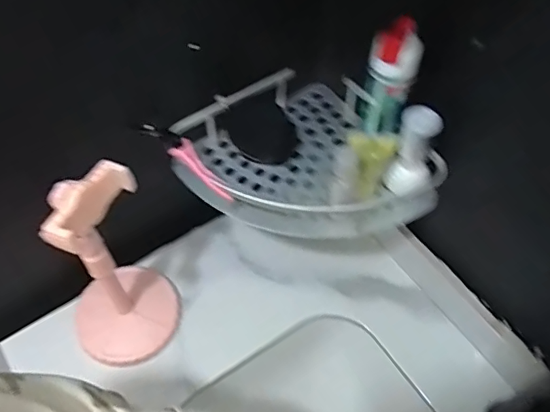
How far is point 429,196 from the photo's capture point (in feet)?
1.727

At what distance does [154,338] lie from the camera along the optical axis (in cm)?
59.1

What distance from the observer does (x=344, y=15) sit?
0.537m

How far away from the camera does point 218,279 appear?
648mm

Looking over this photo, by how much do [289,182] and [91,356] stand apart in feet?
0.985

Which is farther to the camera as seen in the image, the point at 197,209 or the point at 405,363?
the point at 197,209

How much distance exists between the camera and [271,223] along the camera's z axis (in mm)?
533

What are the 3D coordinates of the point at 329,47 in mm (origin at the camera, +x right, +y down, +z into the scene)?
(60, -174, 567)

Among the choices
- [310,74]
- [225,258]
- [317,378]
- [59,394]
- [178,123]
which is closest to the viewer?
[59,394]

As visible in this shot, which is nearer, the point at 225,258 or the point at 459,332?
the point at 459,332

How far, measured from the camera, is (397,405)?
2.368 feet

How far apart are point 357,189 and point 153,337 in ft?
0.964

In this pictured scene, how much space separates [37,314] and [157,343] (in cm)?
16.6

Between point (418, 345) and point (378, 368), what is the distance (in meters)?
0.151

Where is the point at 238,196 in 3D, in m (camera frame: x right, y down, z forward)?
(-0.037, -0.010, 0.511)

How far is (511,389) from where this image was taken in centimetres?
53.0

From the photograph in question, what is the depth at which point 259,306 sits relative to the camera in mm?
633

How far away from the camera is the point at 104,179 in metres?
0.406

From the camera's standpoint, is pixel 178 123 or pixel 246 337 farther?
pixel 246 337

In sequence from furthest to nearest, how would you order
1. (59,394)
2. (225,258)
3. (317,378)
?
(317,378)
(225,258)
(59,394)

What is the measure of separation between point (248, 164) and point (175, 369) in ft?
0.816

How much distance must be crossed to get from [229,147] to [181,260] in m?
0.171

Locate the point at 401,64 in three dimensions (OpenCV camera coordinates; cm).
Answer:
(10.6, -11.9, 43.5)
